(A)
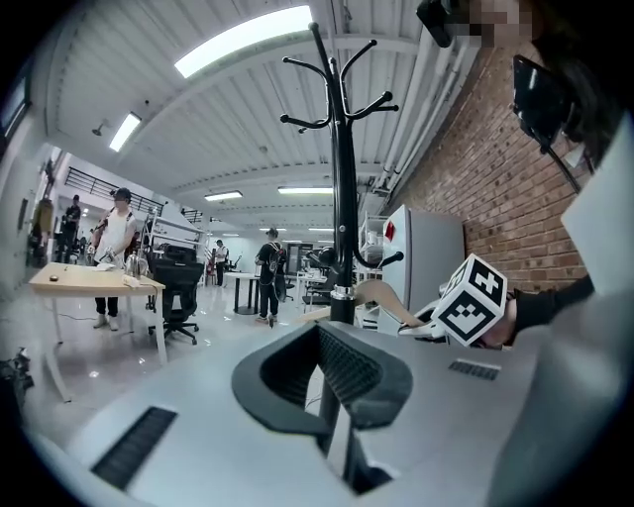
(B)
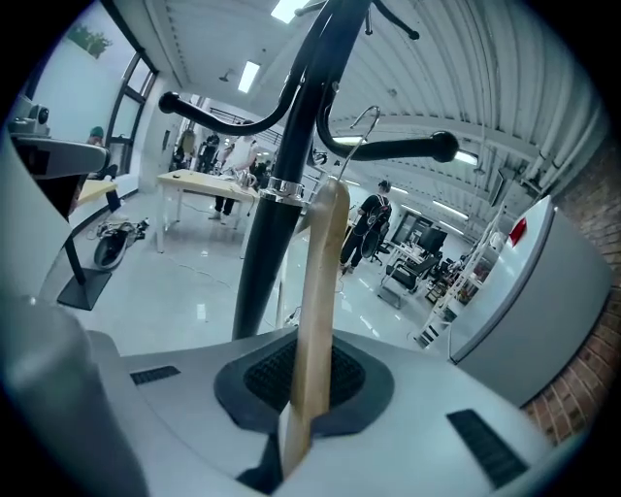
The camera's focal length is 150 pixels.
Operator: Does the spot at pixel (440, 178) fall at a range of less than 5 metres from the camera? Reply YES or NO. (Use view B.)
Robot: YES
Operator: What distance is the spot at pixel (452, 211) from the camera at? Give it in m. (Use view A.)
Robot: 1.13 metres
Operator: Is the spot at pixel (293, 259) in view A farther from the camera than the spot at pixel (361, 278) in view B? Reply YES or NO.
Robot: YES
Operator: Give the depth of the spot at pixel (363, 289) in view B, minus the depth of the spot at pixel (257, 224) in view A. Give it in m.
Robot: -2.23 metres
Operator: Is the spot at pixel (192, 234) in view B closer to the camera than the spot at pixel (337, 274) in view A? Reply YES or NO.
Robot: NO
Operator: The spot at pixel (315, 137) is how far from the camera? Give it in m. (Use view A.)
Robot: 1.95 metres
